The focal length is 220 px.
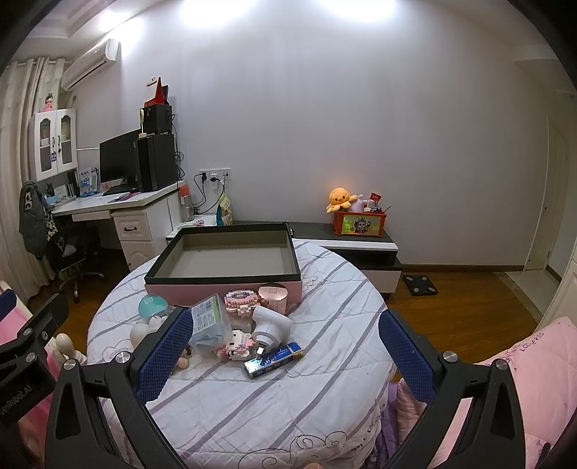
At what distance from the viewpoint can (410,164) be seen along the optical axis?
1326 mm

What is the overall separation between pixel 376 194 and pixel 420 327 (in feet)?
3.064

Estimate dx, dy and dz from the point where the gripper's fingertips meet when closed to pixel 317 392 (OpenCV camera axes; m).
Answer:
(0.038, 0.135, 0.092)

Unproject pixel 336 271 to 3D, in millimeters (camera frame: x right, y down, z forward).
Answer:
(111, 51, 461)

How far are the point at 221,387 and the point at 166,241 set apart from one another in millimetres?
1306

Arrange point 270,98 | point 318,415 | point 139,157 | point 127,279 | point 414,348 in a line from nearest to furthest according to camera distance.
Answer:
1. point 414,348
2. point 318,415
3. point 127,279
4. point 139,157
5. point 270,98

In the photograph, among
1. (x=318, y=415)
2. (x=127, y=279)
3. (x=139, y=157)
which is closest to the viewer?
(x=318, y=415)

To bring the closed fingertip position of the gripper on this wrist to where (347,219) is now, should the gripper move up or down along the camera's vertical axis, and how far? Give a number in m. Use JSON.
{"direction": "up", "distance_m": 0.212}

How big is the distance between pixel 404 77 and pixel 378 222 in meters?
1.093

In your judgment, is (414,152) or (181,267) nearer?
(181,267)

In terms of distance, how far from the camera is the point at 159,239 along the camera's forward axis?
123.1 centimetres

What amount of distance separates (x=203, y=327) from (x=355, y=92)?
154.6 centimetres

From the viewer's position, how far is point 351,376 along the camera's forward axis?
23.8 cm

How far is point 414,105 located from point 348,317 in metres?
1.591

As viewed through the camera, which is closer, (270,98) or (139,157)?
(139,157)

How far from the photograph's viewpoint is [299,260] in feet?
1.650

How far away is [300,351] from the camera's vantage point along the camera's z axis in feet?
0.887

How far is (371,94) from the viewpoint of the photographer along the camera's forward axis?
1.145 meters

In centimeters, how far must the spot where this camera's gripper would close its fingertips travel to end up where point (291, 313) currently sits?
23.2

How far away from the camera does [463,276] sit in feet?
5.201

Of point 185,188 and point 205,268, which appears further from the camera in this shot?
point 185,188

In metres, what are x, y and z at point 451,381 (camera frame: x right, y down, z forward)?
(0.056, 0.044, 0.047)

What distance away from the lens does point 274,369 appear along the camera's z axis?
254 mm

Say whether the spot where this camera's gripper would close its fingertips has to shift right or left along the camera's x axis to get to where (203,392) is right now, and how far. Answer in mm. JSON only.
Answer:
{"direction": "left", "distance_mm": 98}

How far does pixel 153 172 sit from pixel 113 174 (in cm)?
58.0

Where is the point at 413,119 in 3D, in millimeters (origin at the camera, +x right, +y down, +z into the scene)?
(914, -902, 1176)

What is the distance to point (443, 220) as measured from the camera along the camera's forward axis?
1.469m
